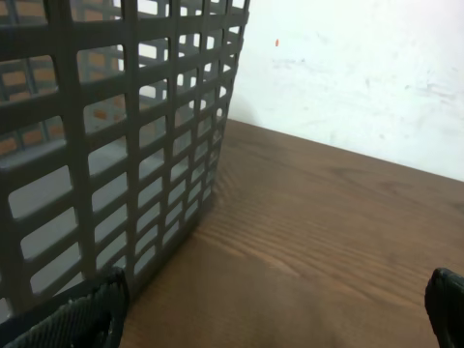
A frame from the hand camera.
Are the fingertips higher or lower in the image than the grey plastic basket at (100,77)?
Lower.
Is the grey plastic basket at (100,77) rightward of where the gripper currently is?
No.
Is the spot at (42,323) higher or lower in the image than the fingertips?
Lower.
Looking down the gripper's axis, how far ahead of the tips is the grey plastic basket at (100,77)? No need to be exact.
Approx. 7 cm.
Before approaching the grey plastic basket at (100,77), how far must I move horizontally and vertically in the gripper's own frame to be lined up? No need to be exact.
8 cm to the left, 5 cm up.
